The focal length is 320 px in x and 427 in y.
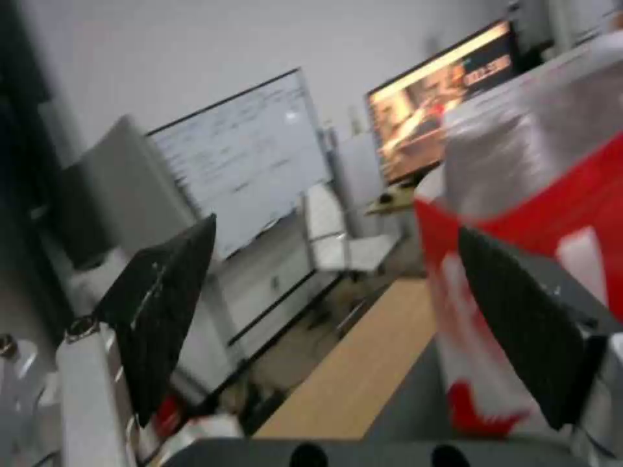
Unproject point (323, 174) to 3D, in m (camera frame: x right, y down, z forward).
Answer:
(0.137, -0.489, 3.495)

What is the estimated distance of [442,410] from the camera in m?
0.512

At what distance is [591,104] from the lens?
421mm

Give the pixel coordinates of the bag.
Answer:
(541, 197)

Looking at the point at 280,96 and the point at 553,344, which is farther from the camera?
the point at 280,96

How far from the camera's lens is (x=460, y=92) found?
1.336m

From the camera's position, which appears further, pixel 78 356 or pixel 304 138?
pixel 304 138

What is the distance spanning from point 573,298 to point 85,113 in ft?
9.755

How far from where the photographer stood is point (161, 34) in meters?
2.668

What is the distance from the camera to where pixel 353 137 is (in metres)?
3.689

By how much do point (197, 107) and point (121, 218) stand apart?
1.598 metres

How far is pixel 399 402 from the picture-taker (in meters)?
0.571

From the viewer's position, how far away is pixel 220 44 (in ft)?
9.643

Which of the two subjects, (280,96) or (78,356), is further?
(280,96)

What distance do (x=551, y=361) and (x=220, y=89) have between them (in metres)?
3.156

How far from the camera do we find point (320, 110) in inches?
137.04

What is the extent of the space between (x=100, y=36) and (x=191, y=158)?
0.956 m

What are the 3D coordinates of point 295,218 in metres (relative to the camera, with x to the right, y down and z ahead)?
(-0.163, -0.117, 3.334)
